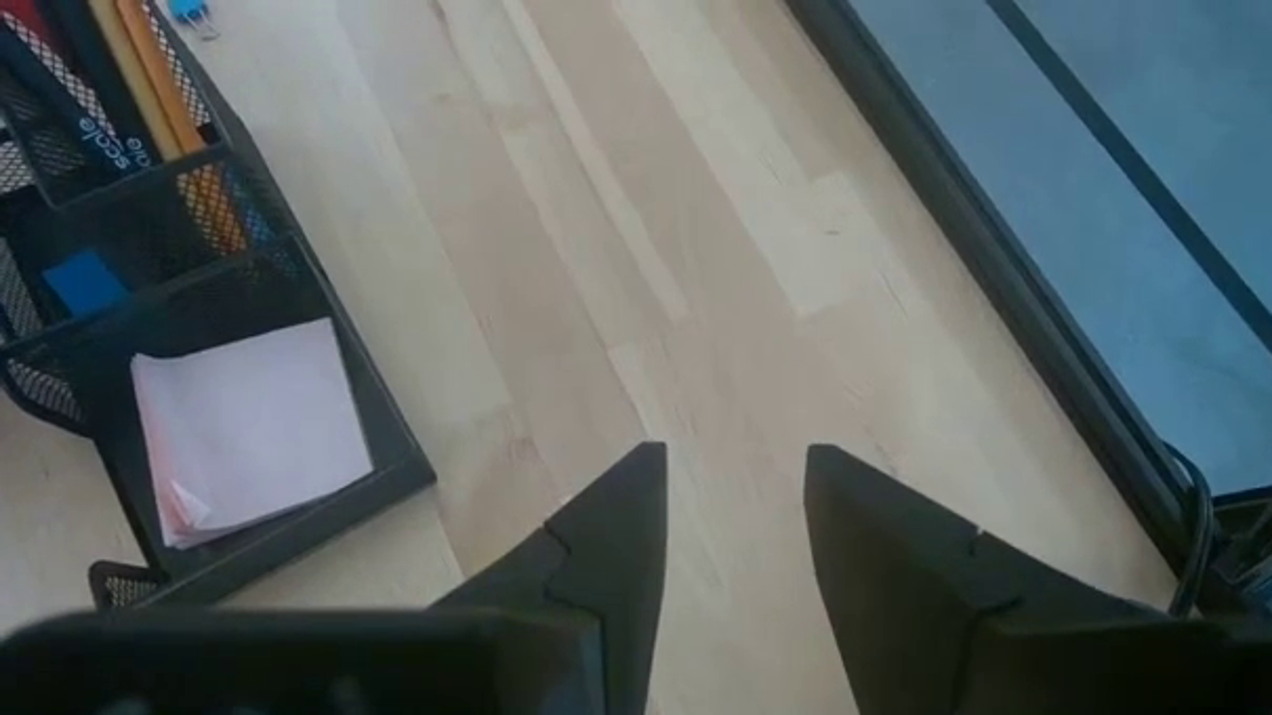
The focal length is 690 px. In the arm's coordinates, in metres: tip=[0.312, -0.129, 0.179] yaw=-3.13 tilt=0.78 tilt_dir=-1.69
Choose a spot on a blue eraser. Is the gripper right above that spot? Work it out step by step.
Blue eraser: pixel (80, 280)
Where the gripper would land: (642, 603)
Gap right in the picture ≈ -0.226 m
Gap up in the picture ≈ 0.113 m
Picture right, in the arm's axes = (cos(yaw), sin(yaw)) = (cos(-3.13), sin(-3.13)) = (-1.000, -0.012)
Picture up, in the arm's axes = (-sin(yaw), cos(yaw)) = (0.012, -1.000)
Move = gap right * picture right + gap up * picture up = -0.226 * (-1.000, -0.012) + 0.113 * (0.012, -1.000) = (0.227, -0.110) m
New position = tip + move = (0.312, -0.129) + (0.227, -0.110) = (0.539, -0.239) m
Distance to move = sqrt(0.227^2 + (-0.110)^2) = 0.252 m
Lined up (within 0.02 m)? 0.252 >= 0.02, so no
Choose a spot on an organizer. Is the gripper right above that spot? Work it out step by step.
Organizer: pixel (190, 228)
Where the gripper would land: (642, 603)
Gap right in the picture ≈ -0.173 m
Gap up in the picture ≈ 0.120 m
Picture right, in the arm's axes = (cos(yaw), sin(yaw)) = (cos(-3.13), sin(-3.13)) = (-1.000, -0.012)
Picture up, in the arm's axes = (-sin(yaw), cos(yaw)) = (0.012, -1.000)
Move = gap right * picture right + gap up * picture up = -0.173 * (-1.000, -0.012) + 0.120 * (0.012, -1.000) = (0.174, -0.118) m
New position = tip + move = (0.312, -0.129) + (0.174, -0.118) = (0.486, -0.247) m
Distance to move = sqrt(0.174^2 + (-0.118)^2) = 0.210 m
Lined up (within 0.02 m)? 0.210 >= 0.02, so no
